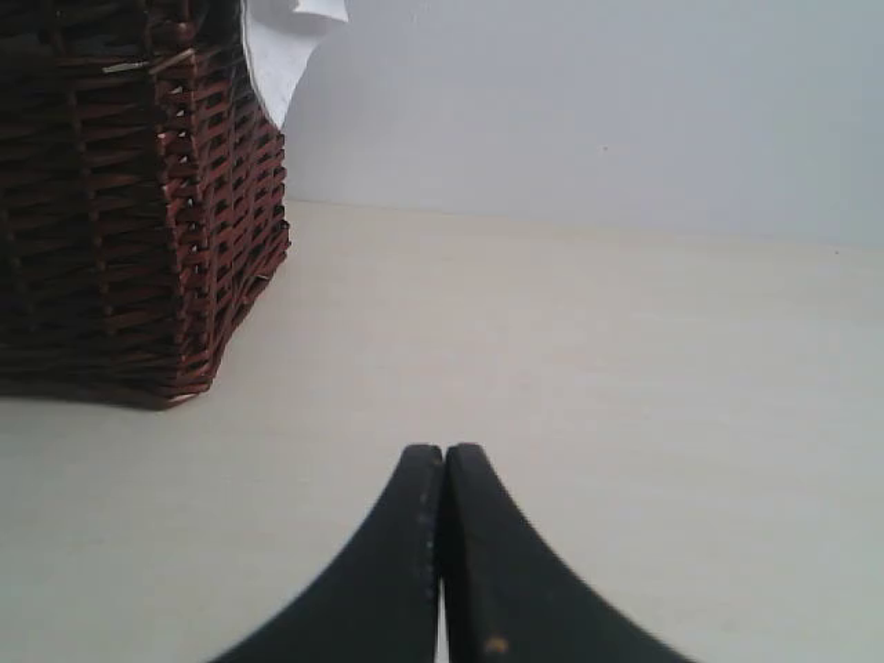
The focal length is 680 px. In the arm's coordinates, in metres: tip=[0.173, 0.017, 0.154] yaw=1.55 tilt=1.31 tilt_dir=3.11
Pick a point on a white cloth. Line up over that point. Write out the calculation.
White cloth: pixel (283, 31)
Where the gripper would land: below the image
Offset right in the image: about -0.089 m
Offset up in the image: about 0.338 m
Image right, in the arm's axes = (cos(yaw), sin(yaw)) = (cos(1.55), sin(1.55)) = (0.021, 1.000)
Image up, in the arm's axes = (-sin(yaw), cos(yaw)) = (-1.000, 0.021)
Move = offset right * image right + offset up * image up = -0.089 * (0.021, 1.000) + 0.338 * (-1.000, 0.021) = (-0.340, -0.082) m
Target = tip + move = (0.173, 0.017) + (-0.340, -0.082) = (-0.167, -0.065) m
Length of the move = sqrt((-0.340)^2 + (-0.082)^2) = 0.350 m
Lined up before the move (within 0.02 m)? 0.350 >= 0.02, so no
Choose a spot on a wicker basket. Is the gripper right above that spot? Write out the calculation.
Wicker basket: pixel (145, 228)
Where the gripper would land: below the image
Offset right in the image: about -0.153 m
Offset up in the image: about 0.247 m
Image right, in the arm's axes = (cos(yaw), sin(yaw)) = (cos(1.55), sin(1.55)) = (0.021, 1.000)
Image up, in the arm's axes = (-sin(yaw), cos(yaw)) = (-1.000, 0.021)
Move = offset right * image right + offset up * image up = -0.153 * (0.021, 1.000) + 0.247 * (-1.000, 0.021) = (-0.250, -0.148) m
Target = tip + move = (0.173, 0.017) + (-0.250, -0.148) = (-0.077, -0.131) m
Length of the move = sqrt((-0.250)^2 + (-0.148)^2) = 0.291 m
Lined up (within 0.02 m)? 0.291 >= 0.02, so no
